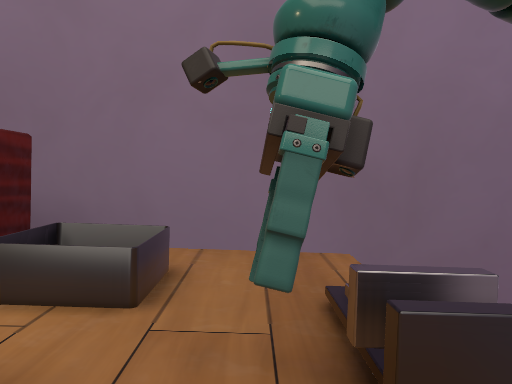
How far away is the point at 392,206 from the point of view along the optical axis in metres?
1.433

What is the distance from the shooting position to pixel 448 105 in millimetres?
1422

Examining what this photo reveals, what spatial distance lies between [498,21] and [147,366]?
4.815 feet

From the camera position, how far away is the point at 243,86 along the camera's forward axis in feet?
4.642

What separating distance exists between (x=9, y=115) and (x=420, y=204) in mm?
1264

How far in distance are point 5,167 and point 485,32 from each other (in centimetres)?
135.0

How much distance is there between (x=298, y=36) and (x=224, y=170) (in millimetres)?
1111

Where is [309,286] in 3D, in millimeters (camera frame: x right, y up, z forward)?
(75, -133, 667)

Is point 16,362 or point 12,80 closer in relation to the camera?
point 16,362

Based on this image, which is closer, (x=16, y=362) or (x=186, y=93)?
(x=16, y=362)

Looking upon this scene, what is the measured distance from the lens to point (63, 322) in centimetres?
47.6

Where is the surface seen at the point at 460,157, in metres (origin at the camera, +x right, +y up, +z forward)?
(0.618, 0.104, 1.428)

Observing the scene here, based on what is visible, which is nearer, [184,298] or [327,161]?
[327,161]

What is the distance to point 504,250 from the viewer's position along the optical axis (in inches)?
56.71

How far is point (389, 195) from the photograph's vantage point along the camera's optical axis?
1.431 metres

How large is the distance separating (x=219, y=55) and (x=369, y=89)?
0.460 metres

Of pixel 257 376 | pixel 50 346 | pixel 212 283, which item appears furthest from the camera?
pixel 212 283

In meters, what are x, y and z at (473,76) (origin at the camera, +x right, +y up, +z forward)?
(0.653, 0.347, 1.419)

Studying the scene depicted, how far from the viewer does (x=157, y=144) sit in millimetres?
1420

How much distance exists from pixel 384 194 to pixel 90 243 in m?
0.947

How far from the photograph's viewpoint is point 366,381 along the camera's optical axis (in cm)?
36.3

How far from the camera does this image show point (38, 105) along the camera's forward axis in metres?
1.412

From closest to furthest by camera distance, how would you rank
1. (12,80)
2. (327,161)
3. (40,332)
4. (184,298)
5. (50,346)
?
(327,161), (50,346), (40,332), (184,298), (12,80)
